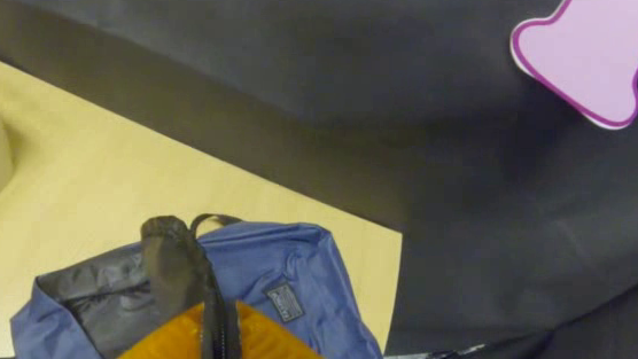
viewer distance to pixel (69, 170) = 0.441 m
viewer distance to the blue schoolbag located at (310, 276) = 0.407 m
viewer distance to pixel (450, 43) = 0.317 m
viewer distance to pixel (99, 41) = 0.404 m
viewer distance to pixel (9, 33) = 0.424 m
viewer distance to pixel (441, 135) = 0.400 m
